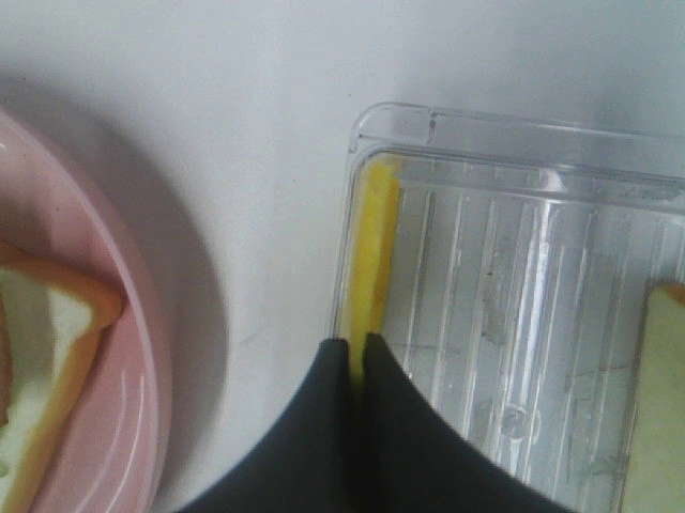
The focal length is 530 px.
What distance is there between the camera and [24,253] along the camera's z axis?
186 mm

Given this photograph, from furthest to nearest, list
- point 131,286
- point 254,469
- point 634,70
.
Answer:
point 634,70 > point 131,286 > point 254,469

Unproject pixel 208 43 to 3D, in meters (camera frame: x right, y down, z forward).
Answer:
(-0.046, -0.067, 0.186)

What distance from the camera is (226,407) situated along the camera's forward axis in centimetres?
19.7

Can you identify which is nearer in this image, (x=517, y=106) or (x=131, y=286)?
(x=131, y=286)

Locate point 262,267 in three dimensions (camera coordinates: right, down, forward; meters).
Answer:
(-0.029, 0.011, 0.192)

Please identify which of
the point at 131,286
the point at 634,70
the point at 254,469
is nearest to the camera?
the point at 254,469

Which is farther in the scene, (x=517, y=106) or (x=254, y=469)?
(x=517, y=106)

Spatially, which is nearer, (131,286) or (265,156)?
(131,286)

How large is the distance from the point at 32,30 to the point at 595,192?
0.666 feet

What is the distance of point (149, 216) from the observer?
0.192 meters

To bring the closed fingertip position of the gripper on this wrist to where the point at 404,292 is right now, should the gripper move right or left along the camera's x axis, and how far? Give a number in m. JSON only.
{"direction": "right", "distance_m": 0.022}

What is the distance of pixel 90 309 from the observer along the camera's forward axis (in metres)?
0.173

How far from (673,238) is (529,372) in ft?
0.220

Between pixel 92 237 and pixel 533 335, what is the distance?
0.156 metres

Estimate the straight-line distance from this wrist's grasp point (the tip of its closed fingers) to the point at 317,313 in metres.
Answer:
0.073

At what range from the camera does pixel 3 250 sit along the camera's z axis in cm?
18.0

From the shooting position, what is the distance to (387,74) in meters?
0.184

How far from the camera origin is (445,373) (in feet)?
0.630

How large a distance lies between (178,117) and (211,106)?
12 mm

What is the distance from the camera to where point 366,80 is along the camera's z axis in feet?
0.606

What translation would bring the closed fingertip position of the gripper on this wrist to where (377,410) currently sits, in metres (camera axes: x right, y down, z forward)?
(0.006, -0.002, -0.031)

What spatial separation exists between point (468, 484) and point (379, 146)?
13.5 cm

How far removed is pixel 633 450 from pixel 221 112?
183mm

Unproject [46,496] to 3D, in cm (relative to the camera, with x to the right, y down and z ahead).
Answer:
(-10.7, 9.4, 19.5)

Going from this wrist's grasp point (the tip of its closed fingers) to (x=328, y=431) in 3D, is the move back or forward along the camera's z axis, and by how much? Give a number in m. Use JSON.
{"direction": "back", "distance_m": 0.040}

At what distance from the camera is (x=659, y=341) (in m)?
0.173
